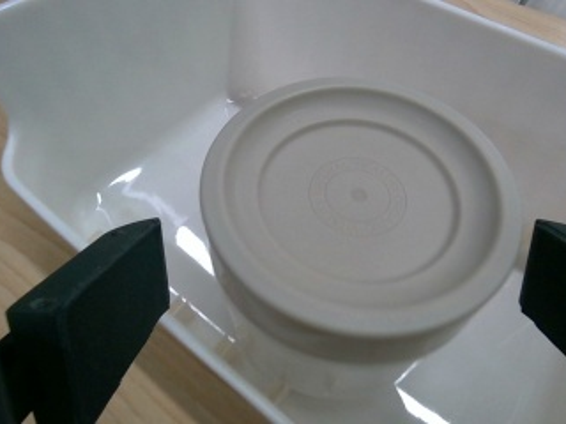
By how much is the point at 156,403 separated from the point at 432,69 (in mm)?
175

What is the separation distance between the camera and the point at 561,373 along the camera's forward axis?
150mm

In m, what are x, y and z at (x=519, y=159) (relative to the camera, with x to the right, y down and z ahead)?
(0.099, -0.022, 0.155)

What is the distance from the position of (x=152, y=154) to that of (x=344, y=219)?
5.92 inches

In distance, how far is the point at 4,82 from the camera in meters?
0.142

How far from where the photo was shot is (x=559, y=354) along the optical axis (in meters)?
0.154

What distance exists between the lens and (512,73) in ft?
0.457

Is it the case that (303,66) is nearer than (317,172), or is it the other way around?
(317,172)

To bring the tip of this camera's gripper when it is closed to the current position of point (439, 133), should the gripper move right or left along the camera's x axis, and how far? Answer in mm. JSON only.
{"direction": "right", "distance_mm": 28}

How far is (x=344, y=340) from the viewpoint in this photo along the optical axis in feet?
0.248

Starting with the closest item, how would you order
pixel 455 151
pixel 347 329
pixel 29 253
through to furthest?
pixel 347 329 → pixel 455 151 → pixel 29 253

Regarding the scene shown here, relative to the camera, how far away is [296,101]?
0.112m

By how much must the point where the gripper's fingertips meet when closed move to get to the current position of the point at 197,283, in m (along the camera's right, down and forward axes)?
(-0.055, 0.026, 0.064)

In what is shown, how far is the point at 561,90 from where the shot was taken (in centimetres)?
13.2

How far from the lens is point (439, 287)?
0.081 m

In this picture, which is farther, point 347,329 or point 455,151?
point 455,151

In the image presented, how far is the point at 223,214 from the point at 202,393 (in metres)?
0.096

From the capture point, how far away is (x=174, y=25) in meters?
0.188

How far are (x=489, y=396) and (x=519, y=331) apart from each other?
0.033 metres

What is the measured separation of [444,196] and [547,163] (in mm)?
84

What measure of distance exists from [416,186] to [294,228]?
3.5cm

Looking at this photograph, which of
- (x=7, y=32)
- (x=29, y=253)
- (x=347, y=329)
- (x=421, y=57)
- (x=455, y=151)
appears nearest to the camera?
(x=347, y=329)

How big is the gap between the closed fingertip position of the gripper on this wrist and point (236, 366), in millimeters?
79

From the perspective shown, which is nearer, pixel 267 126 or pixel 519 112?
pixel 267 126

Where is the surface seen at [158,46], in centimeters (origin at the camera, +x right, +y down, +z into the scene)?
(-5.9, -7.9, 18.7)

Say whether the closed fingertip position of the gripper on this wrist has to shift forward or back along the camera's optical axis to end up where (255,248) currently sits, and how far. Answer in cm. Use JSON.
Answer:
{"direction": "back", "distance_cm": 2.6}

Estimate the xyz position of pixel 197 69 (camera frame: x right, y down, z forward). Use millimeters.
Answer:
(-47, -78, 214)
